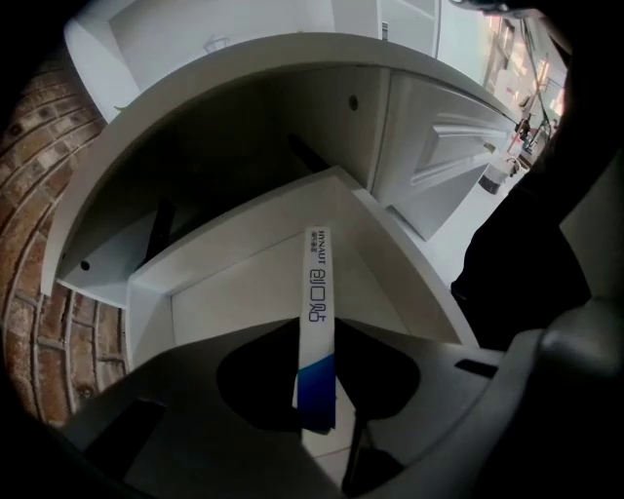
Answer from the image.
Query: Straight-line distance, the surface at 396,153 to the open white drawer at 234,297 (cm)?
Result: 24.2 cm
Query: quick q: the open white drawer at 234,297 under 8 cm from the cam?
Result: No
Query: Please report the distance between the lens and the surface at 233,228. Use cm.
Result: 15.0 cm
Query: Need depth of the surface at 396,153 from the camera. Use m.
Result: 0.116 m
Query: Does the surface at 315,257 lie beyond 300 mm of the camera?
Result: No
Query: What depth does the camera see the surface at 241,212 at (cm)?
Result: 14.3 cm
